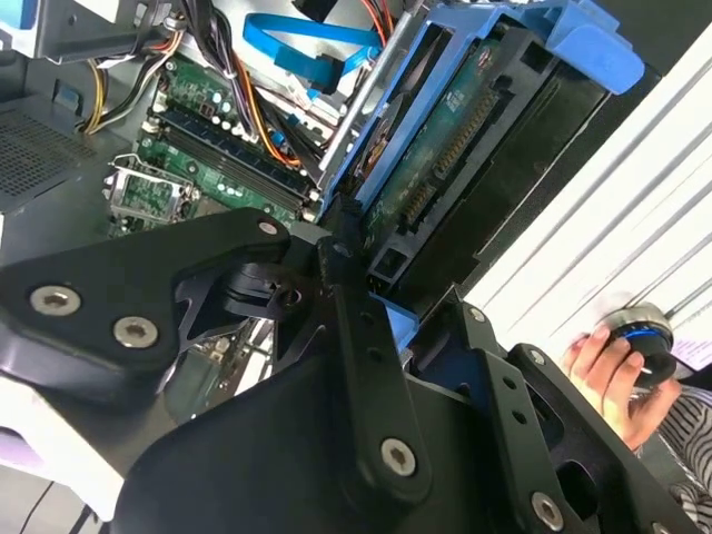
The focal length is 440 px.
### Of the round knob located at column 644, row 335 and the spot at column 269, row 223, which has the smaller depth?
The spot at column 269, row 223 is closer to the camera.

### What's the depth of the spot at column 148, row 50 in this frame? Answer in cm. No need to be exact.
The camera is 35 centimetres from the spot at column 148, row 50.

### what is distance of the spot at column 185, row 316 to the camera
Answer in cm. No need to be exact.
Roughly 9 centimetres.

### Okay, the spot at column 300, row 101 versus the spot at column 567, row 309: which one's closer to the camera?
The spot at column 300, row 101, by the look of it.

